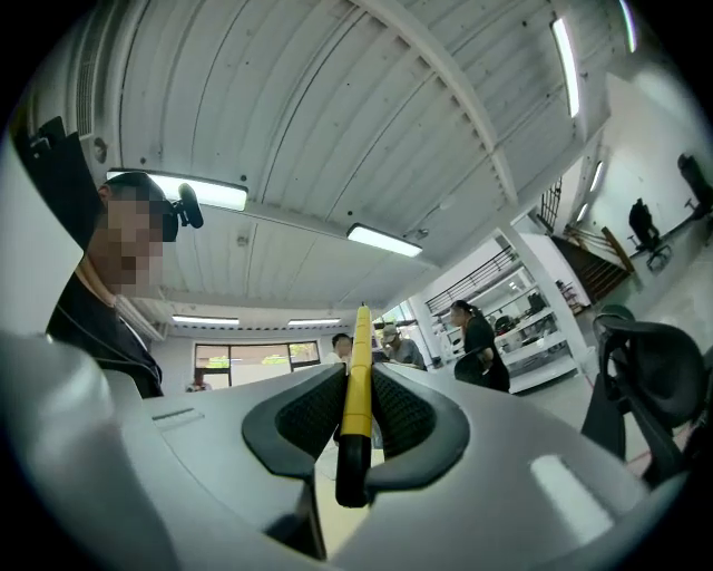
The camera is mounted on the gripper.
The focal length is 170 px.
Along the viewing direction, how far away is the knife at <358, 368> (meters)?

0.11 metres

In terms of distance to the camera, which is greater: pixel <275, 271> or pixel <402, 195>?

pixel <275, 271>

What distance separates pixel <263, 373> from the camera (meters)?

3.87 metres

Is the distance from the camera to pixel <485, 223> greater than the distance to pixel <291, 137>?

yes

